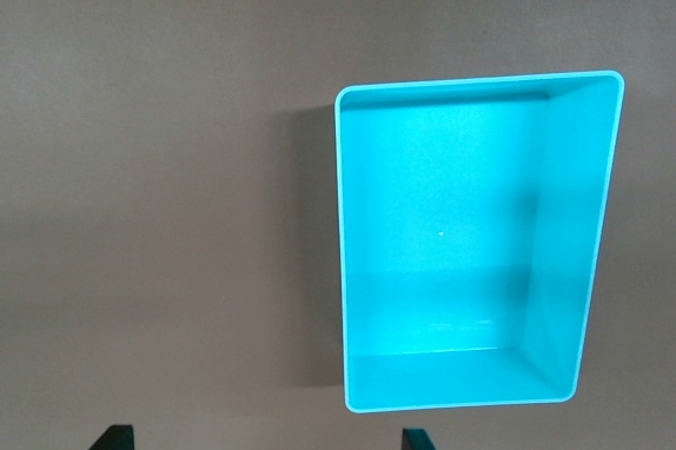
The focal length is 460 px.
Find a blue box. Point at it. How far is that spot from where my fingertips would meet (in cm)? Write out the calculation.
Where the fingertips would meet: at (271, 438), depth ≈ 16.4 cm
Blue box: at (472, 179), depth ≈ 49.0 cm
Ahead = object depth - fingertip depth = 49.0 - 16.4 = 32.6 cm
Right of the fingertips ≈ 19.5 cm
Down from the fingertips ≈ -16.0 cm
Distance = √(ahead² + right² + down²) = √(32.6² + 19.5² + (-16.0)²) = 41.2 cm
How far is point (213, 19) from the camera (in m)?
0.441
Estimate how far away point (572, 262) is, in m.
0.441
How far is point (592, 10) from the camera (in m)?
0.437
